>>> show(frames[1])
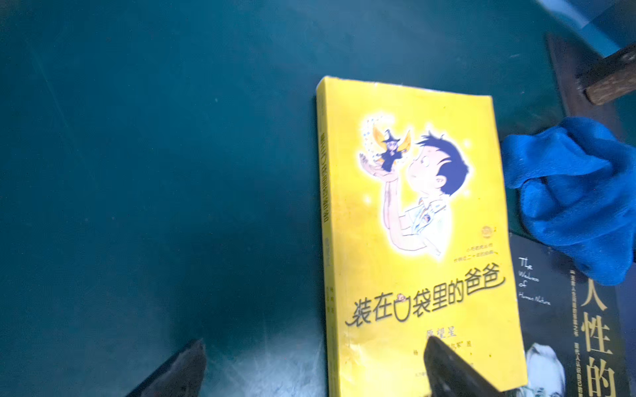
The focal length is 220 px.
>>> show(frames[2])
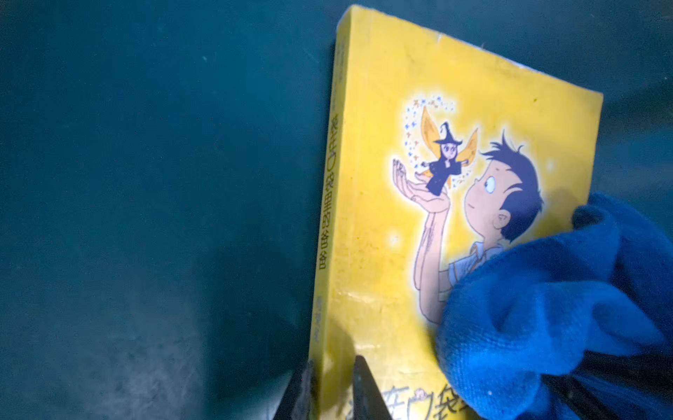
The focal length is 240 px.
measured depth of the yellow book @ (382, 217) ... 0.094 m
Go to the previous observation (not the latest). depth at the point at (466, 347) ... 0.146 m
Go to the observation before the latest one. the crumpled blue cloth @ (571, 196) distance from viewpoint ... 0.193 m
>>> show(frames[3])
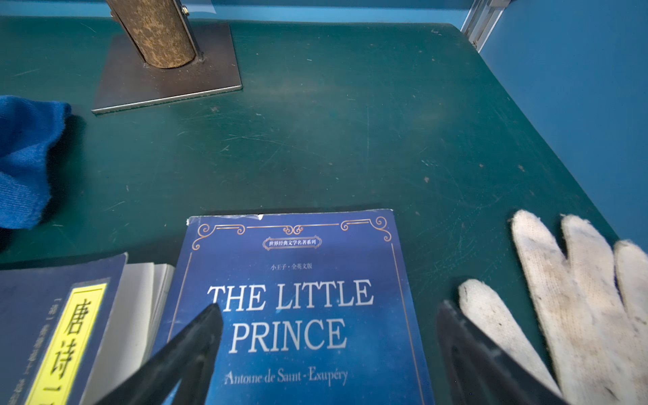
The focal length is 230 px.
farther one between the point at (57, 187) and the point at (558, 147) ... The point at (558, 147)
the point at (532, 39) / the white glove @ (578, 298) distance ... 0.327 m
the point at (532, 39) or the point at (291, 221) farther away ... The point at (532, 39)
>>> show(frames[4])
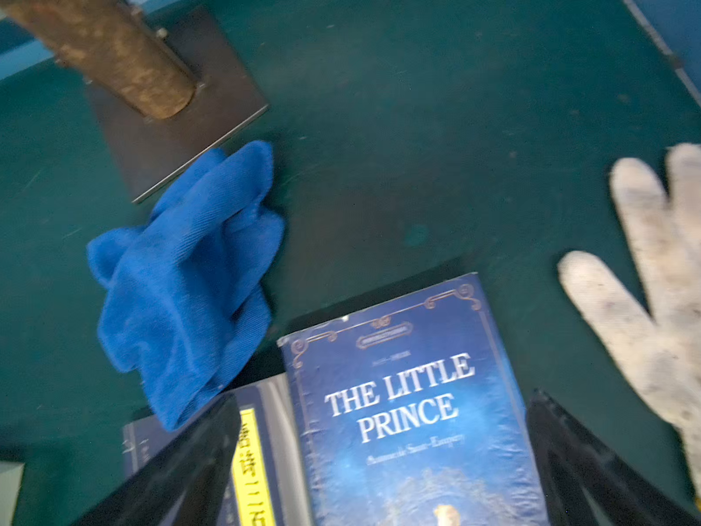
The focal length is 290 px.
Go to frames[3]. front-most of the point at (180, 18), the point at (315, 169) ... The point at (315, 169)
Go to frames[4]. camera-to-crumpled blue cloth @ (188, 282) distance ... 0.197 m
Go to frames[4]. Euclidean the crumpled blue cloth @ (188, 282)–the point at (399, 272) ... 0.144 m
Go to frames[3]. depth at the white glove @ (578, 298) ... 0.154 m
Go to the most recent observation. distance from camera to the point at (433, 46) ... 0.258 m
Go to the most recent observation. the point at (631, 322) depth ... 0.185 m
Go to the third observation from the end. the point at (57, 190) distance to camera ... 0.075 m
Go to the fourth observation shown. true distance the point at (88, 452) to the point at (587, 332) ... 0.380 m
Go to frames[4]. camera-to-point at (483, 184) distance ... 0.226 m
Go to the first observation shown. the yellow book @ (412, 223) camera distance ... 0.148 m
